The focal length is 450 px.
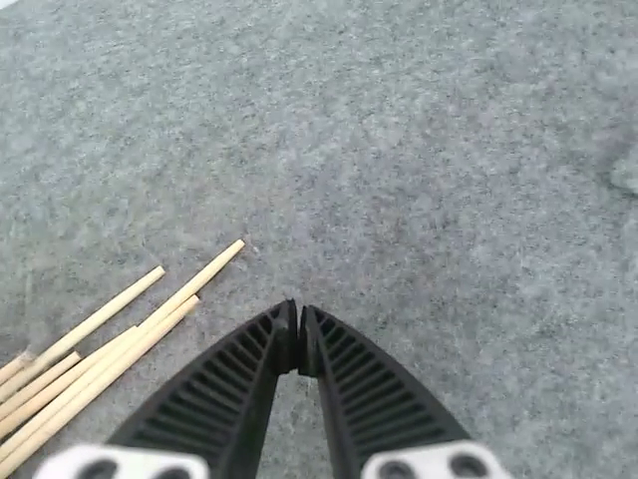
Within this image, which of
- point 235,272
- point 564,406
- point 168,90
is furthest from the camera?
point 168,90

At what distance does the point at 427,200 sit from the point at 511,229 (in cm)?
3.6

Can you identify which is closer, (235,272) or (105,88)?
(235,272)

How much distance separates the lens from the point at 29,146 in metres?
0.253

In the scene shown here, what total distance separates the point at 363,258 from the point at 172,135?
0.125m

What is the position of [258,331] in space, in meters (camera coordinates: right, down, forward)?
(-0.015, 0.025, 0.118)

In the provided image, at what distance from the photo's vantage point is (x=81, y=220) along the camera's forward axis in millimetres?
224

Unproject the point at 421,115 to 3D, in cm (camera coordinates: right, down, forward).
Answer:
(5.2, -6.0, 22.2)

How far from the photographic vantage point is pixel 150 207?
22.1cm

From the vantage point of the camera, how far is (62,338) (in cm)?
19.4

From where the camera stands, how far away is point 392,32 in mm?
251

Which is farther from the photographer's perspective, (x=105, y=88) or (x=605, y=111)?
(x=105, y=88)

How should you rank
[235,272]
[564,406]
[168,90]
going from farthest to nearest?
[168,90] > [235,272] > [564,406]

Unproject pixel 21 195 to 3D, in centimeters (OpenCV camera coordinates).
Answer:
(-15.4, -2.2, 23.7)

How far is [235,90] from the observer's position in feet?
0.816

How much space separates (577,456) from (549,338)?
3.9 cm

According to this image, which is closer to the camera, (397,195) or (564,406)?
(564,406)

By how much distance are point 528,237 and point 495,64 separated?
9.8 centimetres

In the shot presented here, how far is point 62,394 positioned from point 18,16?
0.907 ft

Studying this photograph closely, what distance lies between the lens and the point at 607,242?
179 millimetres

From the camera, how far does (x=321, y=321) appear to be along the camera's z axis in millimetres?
123

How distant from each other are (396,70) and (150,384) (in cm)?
19.0

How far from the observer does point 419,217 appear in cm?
19.7
